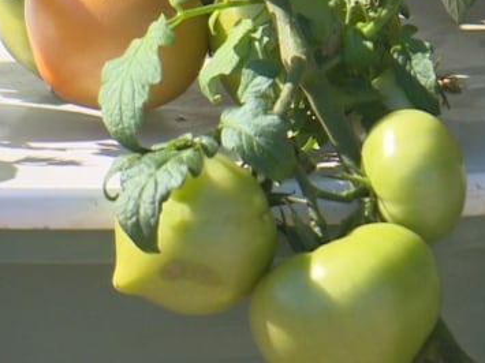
- What's the depth to the ripening orange tomato located at (103, 18)?
a. 68.6 inches
b. 31.2 inches
- b.
- What's the depth to the surface at (249, 274)?
a. 43.2 inches
b. 27.8 inches
- b.
- What's the depth to the foreground leaf located at (133, 83)?
a. 101.7 inches
b. 54.0 inches
c. 28.6 inches
d. 191.6 inches
- c.
- What's the depth to the surface at (133, 206)?
a. 26.9 inches
b. 48.7 inches
c. 14.9 inches
- a.
- What's the depth to the surface at (14, 108)?
a. 53.2 inches
b. 131.8 inches
c. 33.8 inches
d. 83.7 inches
- c.
